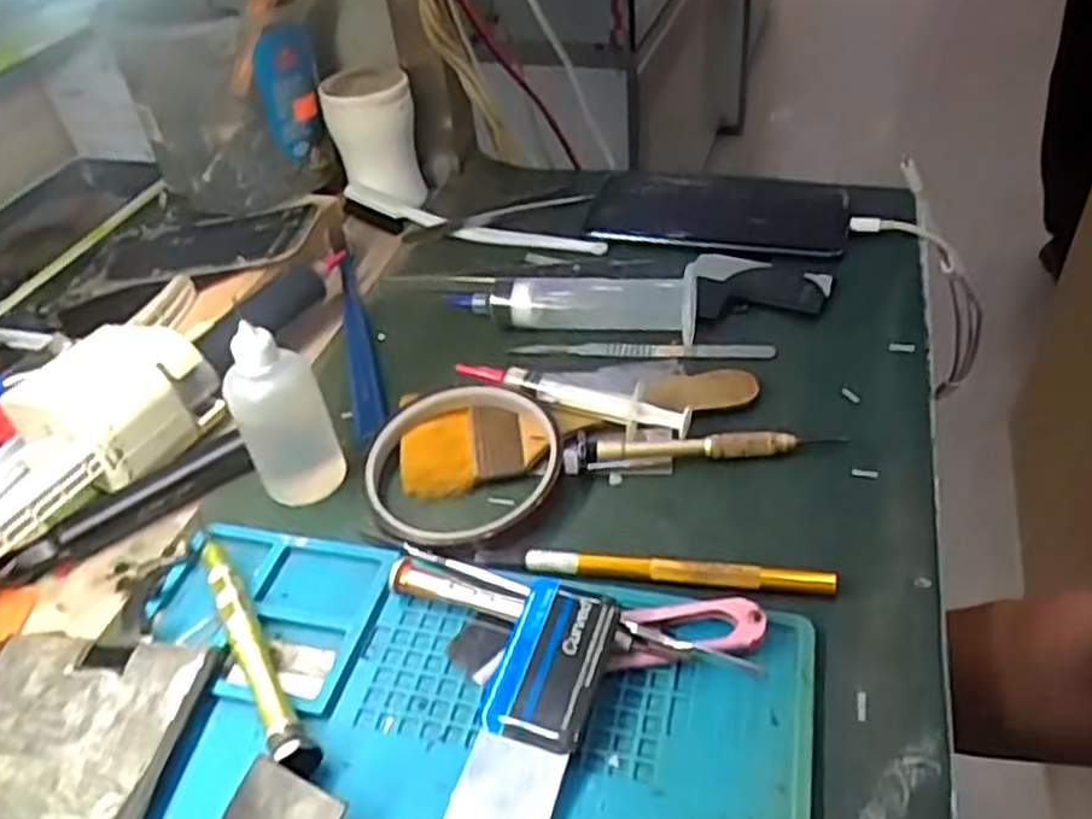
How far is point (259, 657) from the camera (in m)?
0.291
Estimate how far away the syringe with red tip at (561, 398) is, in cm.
38.4
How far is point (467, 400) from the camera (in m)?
0.352
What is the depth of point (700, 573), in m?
0.314
